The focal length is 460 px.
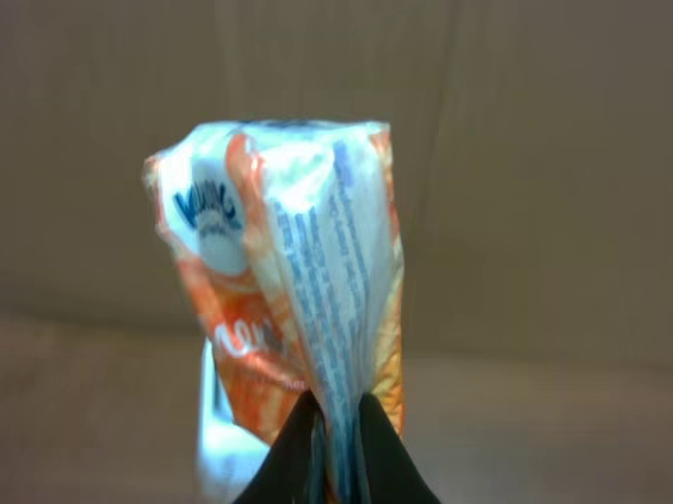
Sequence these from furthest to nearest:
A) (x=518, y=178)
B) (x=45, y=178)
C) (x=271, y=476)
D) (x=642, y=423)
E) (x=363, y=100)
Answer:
(x=642, y=423) → (x=45, y=178) → (x=518, y=178) → (x=363, y=100) → (x=271, y=476)

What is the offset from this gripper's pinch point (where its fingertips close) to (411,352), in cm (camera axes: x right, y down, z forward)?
(7.7, 7.1, 38.1)

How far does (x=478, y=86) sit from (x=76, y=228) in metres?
0.352

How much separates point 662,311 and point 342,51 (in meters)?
0.363

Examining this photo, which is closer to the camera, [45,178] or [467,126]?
[467,126]

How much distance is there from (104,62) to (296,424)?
0.303m

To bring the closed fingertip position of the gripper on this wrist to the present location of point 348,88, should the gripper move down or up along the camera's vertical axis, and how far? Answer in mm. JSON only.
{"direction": "up", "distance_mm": 139}

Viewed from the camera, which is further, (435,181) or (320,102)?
(435,181)

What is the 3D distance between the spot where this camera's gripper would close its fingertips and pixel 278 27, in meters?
0.245

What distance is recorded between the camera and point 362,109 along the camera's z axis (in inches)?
11.80

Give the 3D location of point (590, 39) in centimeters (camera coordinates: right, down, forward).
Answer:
(14.7, -12.2, 25.6)

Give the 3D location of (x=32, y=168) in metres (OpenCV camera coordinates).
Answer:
(-0.242, -0.067, 0.364)

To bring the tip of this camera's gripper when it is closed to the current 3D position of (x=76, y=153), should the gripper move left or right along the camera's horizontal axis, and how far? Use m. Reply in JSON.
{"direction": "left", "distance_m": 0.200}

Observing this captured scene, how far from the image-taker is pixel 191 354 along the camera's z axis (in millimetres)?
488

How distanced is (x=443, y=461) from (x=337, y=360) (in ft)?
1.228

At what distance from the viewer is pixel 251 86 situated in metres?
0.296

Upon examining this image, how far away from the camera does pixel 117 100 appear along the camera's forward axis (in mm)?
313

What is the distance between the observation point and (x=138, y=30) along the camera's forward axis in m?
0.279

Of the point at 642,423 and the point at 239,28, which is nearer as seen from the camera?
the point at 239,28

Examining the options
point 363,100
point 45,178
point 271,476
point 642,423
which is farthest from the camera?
point 642,423

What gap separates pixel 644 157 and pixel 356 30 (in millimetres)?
212

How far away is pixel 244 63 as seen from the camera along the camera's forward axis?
0.286 meters

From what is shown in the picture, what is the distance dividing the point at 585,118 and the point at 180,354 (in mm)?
431

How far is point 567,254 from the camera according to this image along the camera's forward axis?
1.206 feet

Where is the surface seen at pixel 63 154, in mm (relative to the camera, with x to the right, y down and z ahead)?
(-209, -75, 350)

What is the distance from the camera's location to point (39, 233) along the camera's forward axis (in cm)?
41.4

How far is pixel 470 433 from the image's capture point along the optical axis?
41.8 cm
